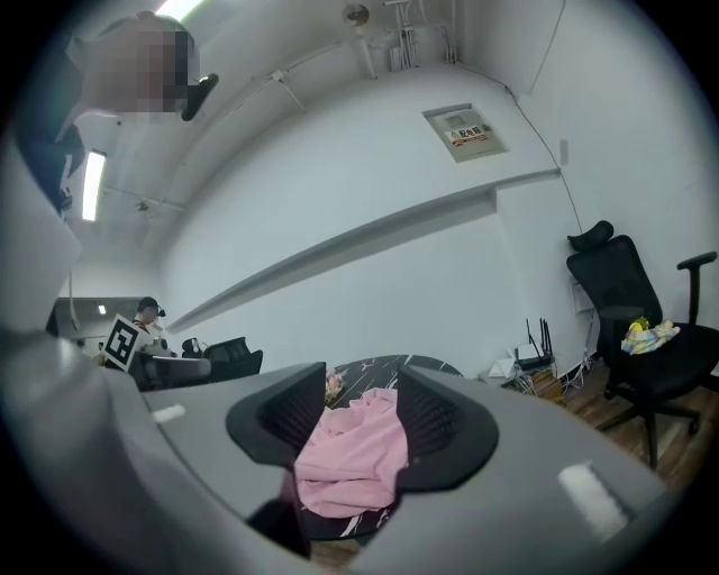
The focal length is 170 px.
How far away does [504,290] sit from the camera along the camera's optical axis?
0.92 meters

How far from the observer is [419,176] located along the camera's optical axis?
92.5 cm

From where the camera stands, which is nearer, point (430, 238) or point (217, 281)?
point (430, 238)

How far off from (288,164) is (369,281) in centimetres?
119.9

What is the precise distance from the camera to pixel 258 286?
141.1 centimetres

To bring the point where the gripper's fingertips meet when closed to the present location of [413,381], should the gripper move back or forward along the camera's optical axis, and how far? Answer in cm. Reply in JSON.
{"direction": "back", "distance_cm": 2.2}

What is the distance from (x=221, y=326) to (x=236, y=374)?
42.39 inches

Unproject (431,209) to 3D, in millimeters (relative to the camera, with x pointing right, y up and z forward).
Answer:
(446, 485, 1022)

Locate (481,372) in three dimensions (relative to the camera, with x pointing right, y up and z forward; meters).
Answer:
(0.770, -0.589, 0.907)

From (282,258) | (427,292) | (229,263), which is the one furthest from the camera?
(229,263)

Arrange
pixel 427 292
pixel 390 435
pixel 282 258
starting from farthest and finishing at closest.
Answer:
pixel 282 258 → pixel 427 292 → pixel 390 435

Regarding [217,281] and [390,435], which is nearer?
[390,435]

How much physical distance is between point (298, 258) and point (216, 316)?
1425 millimetres

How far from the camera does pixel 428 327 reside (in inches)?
40.86

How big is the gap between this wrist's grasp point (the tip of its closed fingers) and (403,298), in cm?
101.1

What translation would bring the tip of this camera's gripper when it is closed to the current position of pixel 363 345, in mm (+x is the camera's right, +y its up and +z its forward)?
(1, -382, 1029)

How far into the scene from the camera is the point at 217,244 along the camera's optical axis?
141.6 cm

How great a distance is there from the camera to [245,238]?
1.29 m

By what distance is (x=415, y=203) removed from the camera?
93.2cm

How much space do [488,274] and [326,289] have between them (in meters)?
1.12

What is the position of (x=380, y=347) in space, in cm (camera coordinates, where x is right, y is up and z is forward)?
(10.9, -44.1, 110.7)

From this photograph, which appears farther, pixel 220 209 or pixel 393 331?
pixel 220 209

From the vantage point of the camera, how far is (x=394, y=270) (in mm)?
1103

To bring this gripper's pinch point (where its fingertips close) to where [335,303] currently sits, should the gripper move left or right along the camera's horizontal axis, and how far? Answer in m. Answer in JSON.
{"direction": "left", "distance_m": 0.201}

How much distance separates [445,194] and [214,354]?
1692 mm

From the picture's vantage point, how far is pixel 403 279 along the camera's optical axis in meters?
1.09

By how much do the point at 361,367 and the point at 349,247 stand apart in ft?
2.59
